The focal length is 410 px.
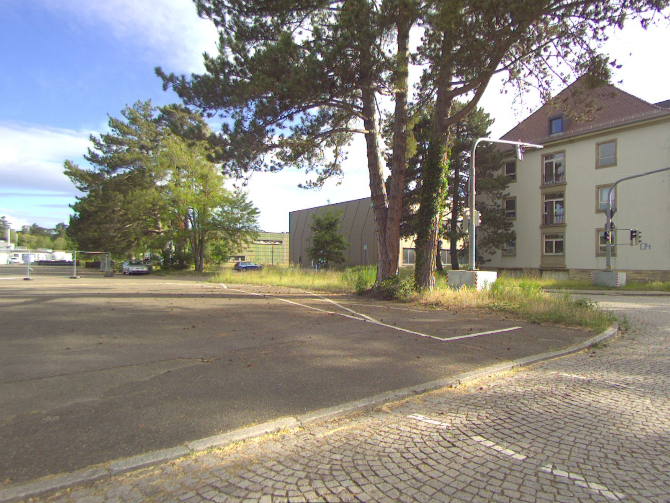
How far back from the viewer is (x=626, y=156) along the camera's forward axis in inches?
1303

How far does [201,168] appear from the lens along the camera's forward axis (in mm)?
37920

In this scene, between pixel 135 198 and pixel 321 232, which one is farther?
pixel 321 232

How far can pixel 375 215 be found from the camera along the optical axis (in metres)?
14.9

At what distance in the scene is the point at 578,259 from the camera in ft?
118

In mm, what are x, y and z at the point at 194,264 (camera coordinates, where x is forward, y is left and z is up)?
(41591, 14288, -1280)

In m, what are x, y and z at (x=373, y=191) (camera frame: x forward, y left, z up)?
(14.87, -1.38, 2.06)

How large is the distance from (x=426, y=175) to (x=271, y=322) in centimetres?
856

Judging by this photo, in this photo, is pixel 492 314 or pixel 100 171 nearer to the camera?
pixel 492 314

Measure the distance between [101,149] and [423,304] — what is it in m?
43.6

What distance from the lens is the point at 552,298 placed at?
40.0 ft

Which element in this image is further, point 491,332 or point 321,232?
point 321,232

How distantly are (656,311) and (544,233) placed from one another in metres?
29.0

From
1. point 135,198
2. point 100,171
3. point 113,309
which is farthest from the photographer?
point 100,171

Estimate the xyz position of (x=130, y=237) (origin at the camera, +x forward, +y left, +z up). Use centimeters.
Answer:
(4996, 2506, 163)

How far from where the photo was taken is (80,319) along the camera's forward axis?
8112 millimetres

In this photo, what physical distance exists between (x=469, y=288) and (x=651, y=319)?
5.33m

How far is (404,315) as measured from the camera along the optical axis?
9.98 meters

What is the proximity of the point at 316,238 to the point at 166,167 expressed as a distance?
16.5 metres

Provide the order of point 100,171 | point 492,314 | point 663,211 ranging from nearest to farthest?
point 492,314
point 663,211
point 100,171

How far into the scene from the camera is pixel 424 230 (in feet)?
48.1

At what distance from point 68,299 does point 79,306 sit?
4.34 ft

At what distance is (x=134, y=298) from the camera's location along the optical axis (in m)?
11.3
